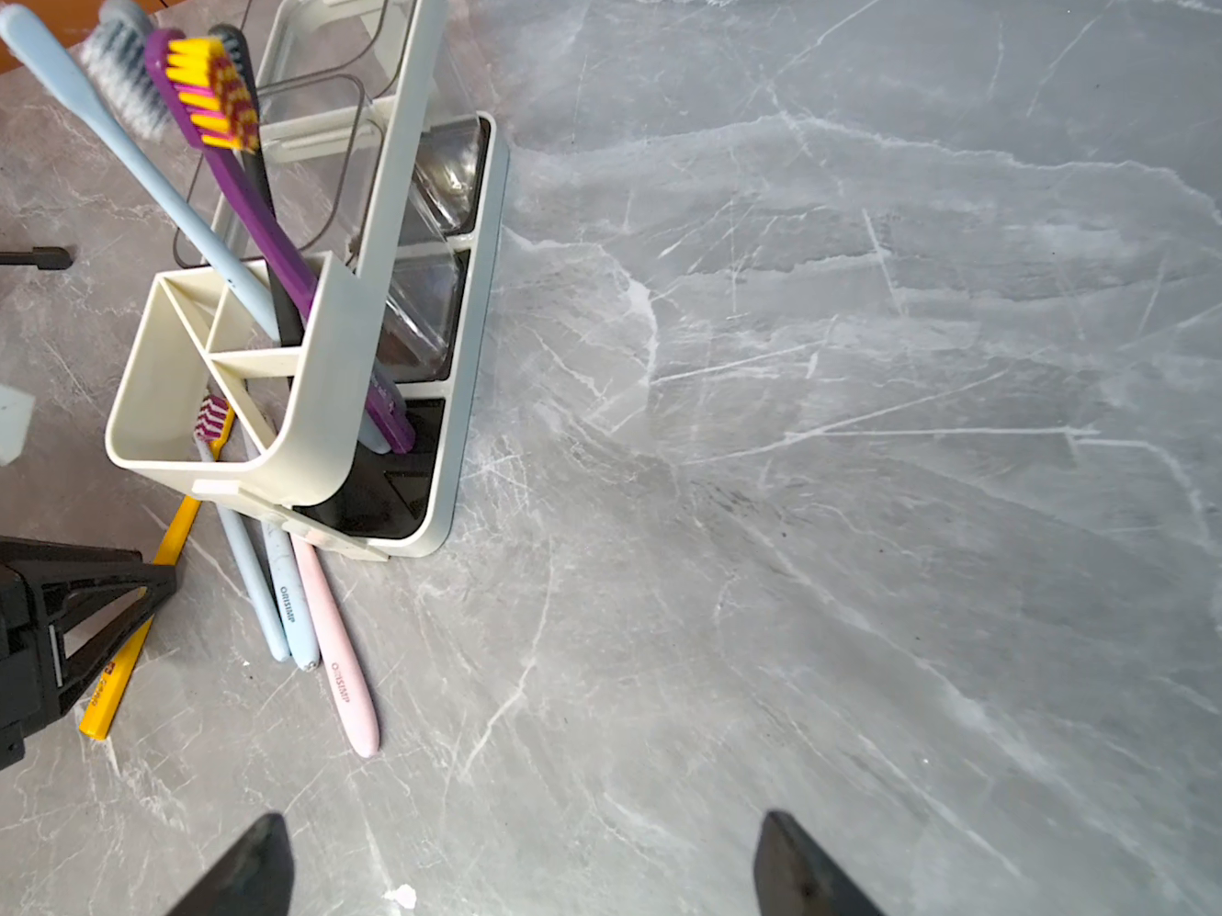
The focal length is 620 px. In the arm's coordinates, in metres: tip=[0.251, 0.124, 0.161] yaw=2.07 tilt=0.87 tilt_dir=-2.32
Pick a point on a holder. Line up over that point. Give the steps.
Holder: at (347, 337)
Going straight down, the gripper lands at: (666, 781)
Offset right in the image ≈ -0.085 m
Offset up in the image ≈ 0.134 m
Image right, in the arm's axes = (cos(yaw), sin(yaw)) = (cos(2.07), sin(2.07)) = (-0.479, 0.878)
Image up, in the arm's axes = (-sin(yaw), cos(yaw)) = (-0.878, -0.479)
Move = offset right × image right + offset up × image up = -0.085 × (-0.479, 0.878) + 0.134 × (-0.878, -0.479) = (-0.077, -0.139) m
New position = tip + move = (0.251, 0.124) + (-0.077, -0.139) = (0.174, -0.015) m
Length of the move = √((-0.077)² + (-0.139)²) = 0.159 m
Already lined up (within 0.02 m)? 0.159 ≥ 0.02, so no
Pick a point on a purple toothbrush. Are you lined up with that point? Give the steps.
Purple toothbrush: at (233, 175)
Going straight down, the gripper lands at: (666, 781)
Offset right in the image ≈ -0.080 m
Offset up in the image ≈ 0.143 m
Image right, in the arm's axes = (cos(yaw), sin(yaw)) = (cos(2.07), sin(2.07)) = (-0.479, 0.878)
Image up, in the arm's axes = (-sin(yaw), cos(yaw)) = (-0.878, -0.479)
Move = offset right × image right + offset up × image up = -0.080 × (-0.479, 0.878) + 0.143 × (-0.878, -0.479) = (-0.087, -0.139) m
New position = tip + move = (0.251, 0.124) + (-0.087, -0.139) = (0.164, -0.015) m
Length of the move = √((-0.087)² + (-0.139)²) = 0.164 m
Lined up (within 0.02 m)? 0.164 ≥ 0.02, so no
